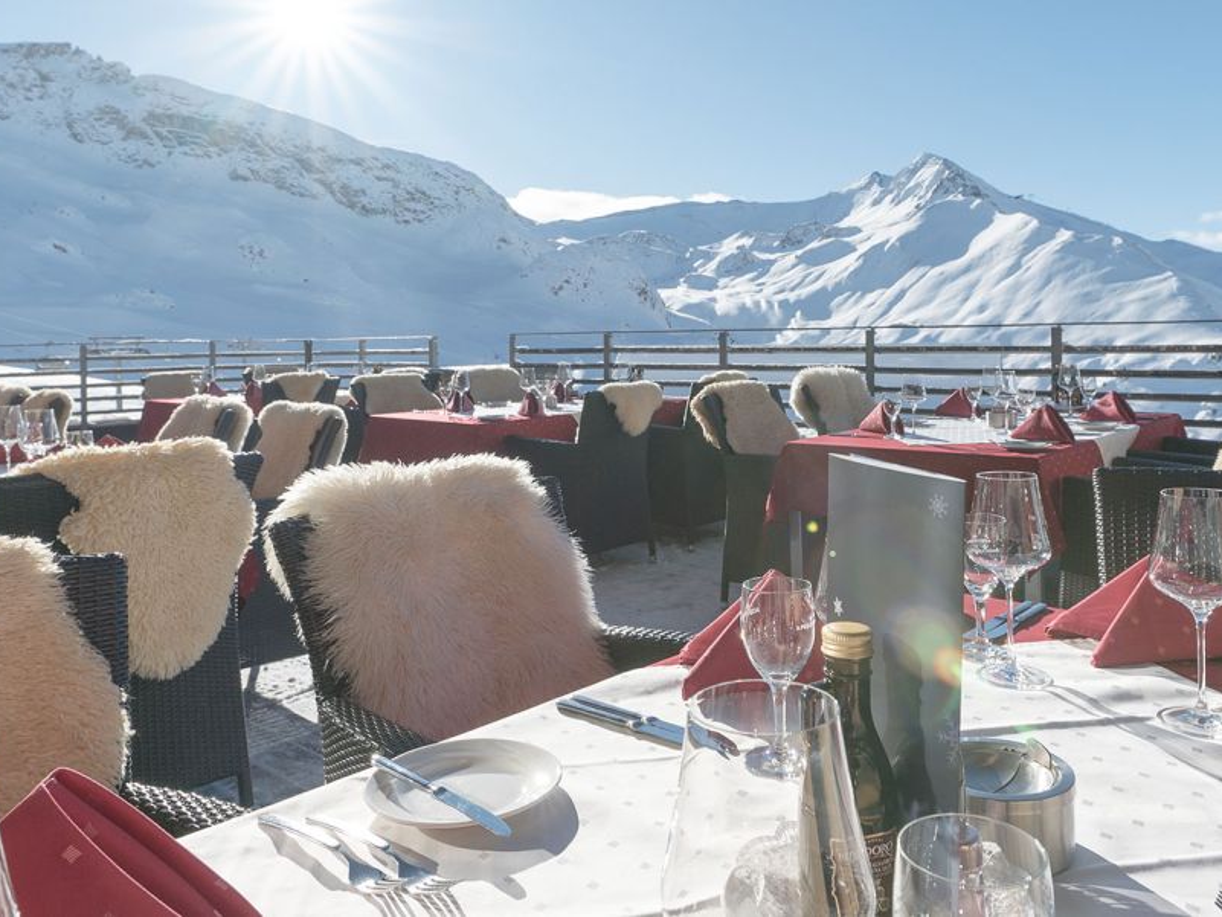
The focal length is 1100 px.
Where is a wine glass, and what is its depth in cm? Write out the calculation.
Location: (1199, 585)
Edge pixels: (1196, 487), (1209, 737)
Apparent span = √((1209 - 1196)² + (737 - 487)²) = 250 px
Physical span ≈ 22.8 cm
Depth = focal length · physical span / apparent span = 1100 · 22.8 / 250 = 100.3 cm
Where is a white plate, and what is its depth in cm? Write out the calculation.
Location: (467, 775)
Edge pixels: (365, 797), (563, 768)
Apparent span = √((563 - 365)² + (797 - 768)²) = 200 px
Physical span ≈ 16.5 cm
Depth = focal length · physical span / apparent span = 1100 · 16.5 / 200 = 90.8 cm
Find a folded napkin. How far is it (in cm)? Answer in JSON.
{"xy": [1151, 623], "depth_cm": 115.1}
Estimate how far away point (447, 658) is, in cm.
147.4
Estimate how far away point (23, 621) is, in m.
1.051
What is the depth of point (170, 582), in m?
1.681
